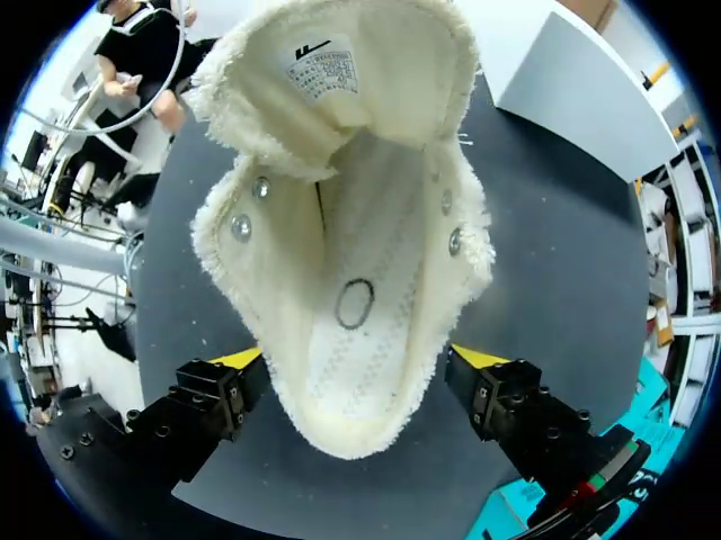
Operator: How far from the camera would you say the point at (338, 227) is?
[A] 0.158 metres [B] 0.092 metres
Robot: A
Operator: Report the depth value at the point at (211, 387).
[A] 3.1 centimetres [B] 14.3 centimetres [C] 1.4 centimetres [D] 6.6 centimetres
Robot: D
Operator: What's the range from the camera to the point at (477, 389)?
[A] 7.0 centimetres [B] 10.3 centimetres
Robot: A
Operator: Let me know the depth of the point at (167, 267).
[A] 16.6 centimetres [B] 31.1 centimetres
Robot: A
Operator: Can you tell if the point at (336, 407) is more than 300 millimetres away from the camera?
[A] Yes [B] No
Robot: B
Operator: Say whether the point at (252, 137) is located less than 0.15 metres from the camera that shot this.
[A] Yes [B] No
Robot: A
